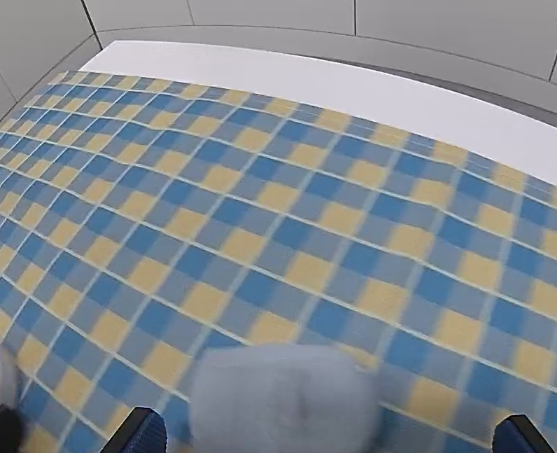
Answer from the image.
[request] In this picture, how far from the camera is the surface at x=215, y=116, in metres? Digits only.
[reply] 0.221
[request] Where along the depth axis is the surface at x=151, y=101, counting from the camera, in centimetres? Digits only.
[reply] 24.2
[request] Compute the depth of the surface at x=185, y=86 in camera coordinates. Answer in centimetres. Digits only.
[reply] 24.5
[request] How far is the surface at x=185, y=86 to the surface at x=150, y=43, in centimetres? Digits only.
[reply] 8.7
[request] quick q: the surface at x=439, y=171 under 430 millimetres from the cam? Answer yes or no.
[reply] yes
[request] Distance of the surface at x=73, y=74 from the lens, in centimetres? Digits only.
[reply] 29.2
